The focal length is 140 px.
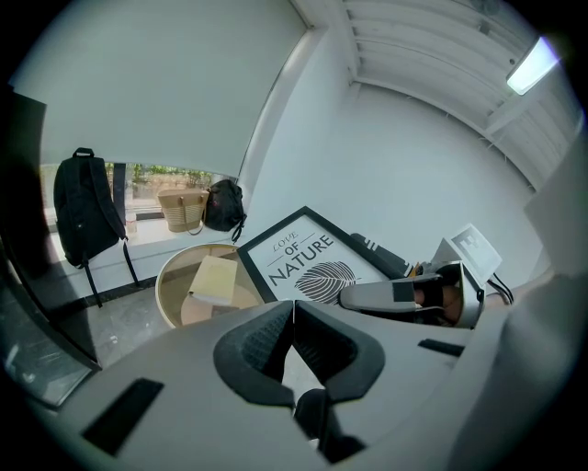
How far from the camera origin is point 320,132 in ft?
4.918

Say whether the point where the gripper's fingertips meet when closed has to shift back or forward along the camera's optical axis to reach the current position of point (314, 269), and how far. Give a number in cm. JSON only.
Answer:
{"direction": "forward", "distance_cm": 6.5}

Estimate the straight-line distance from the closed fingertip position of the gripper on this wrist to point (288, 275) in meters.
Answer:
0.065

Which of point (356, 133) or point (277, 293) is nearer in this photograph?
point (277, 293)

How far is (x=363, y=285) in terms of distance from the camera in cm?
13.1

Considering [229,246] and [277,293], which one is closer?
[277,293]

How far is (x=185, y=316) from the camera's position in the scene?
0.520 meters

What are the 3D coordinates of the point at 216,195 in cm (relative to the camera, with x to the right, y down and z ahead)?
(-56.9, -27.9, 92.5)

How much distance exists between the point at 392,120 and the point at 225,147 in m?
2.128

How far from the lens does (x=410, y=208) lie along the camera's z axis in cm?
147.2

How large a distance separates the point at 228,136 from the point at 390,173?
1.887 m

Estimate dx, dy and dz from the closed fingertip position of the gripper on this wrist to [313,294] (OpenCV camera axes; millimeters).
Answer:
(15, 19, 44)

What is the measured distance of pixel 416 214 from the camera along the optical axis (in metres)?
1.444

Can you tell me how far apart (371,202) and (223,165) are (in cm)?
176.7

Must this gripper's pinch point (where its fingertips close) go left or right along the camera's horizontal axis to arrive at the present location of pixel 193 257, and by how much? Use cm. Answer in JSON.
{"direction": "left", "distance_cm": 53.7}

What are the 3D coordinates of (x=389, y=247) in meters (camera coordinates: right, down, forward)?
(1.284, 0.196, 1.659)

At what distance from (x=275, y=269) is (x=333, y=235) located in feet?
0.319

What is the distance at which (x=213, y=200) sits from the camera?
3.029 ft

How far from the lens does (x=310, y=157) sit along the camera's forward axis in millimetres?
1635

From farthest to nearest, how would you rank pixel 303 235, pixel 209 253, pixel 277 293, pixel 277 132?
pixel 277 132 > pixel 209 253 > pixel 303 235 > pixel 277 293

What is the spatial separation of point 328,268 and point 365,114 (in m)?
2.392

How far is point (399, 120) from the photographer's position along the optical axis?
1307 mm

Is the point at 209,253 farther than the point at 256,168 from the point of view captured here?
No

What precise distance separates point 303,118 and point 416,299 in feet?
5.294

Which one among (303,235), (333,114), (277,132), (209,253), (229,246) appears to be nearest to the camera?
(303,235)

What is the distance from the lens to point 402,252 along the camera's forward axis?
1.577 metres

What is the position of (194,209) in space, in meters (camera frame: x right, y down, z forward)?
(-0.697, -0.169, 0.845)
